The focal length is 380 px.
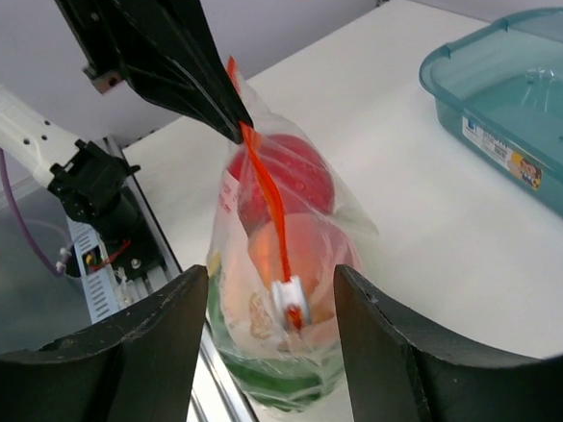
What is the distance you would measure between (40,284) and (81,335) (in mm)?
580

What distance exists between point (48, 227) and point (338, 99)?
54.9 cm

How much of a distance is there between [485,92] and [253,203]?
0.538 meters

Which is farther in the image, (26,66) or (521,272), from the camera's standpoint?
(26,66)

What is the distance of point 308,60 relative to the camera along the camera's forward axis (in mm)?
786

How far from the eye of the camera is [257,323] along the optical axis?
0.179m

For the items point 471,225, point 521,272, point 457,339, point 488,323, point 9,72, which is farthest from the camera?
point 9,72

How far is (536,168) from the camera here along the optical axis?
0.401 meters

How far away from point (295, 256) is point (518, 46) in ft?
1.912

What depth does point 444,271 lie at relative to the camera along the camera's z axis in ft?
1.353

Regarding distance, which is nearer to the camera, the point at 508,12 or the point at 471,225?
the point at 471,225

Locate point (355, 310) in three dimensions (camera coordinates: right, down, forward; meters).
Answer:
(0.022, 0.029, 0.110)

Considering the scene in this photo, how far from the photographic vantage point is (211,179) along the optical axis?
24.20 inches

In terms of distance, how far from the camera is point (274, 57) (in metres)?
0.878

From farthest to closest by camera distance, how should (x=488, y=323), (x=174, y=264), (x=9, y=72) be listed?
1. (x=9, y=72)
2. (x=174, y=264)
3. (x=488, y=323)

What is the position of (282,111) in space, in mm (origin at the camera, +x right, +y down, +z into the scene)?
(1, -179, 685)

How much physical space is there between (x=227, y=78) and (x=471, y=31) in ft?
2.244

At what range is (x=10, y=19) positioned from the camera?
0.600m

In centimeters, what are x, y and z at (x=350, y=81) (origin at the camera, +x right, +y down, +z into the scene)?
(12.7, -23.8, 69.6)

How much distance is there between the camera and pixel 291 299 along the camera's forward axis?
0.539 feet

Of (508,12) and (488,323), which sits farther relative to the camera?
(508,12)

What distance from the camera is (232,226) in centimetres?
20.5

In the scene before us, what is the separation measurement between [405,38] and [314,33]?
24.0 cm
